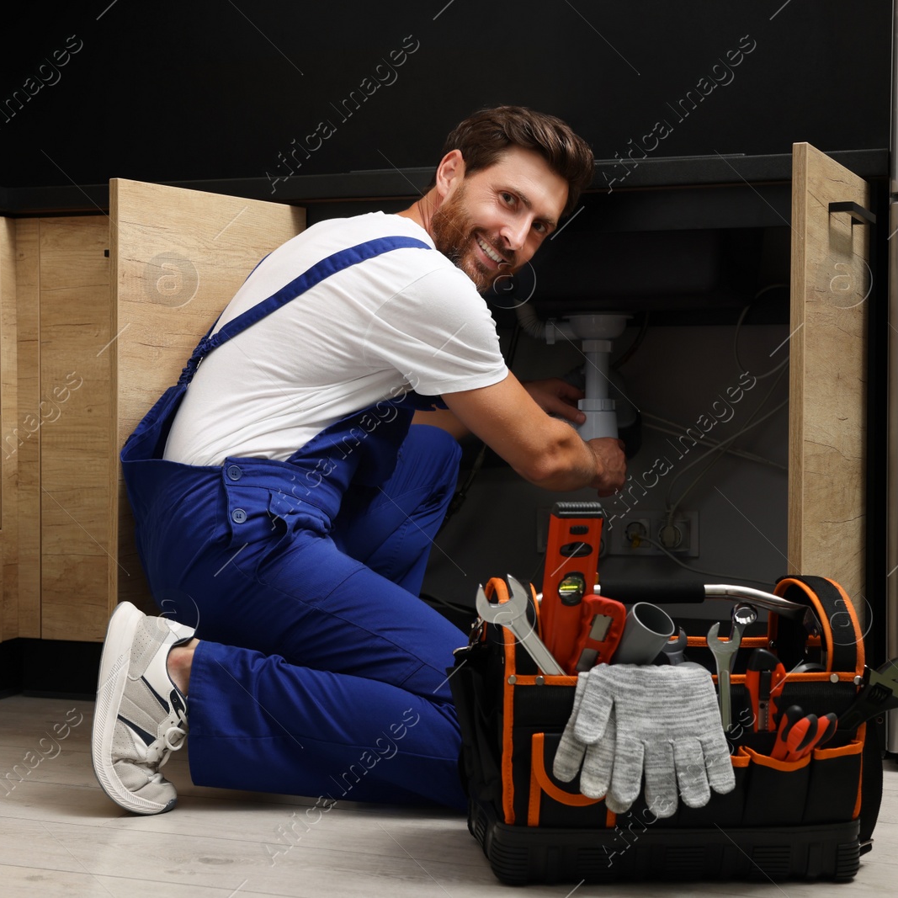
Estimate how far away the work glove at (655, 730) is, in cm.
104.1
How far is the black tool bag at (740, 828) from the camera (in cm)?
109.8
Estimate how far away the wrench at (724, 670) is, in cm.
110.0
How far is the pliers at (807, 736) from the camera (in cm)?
108.5
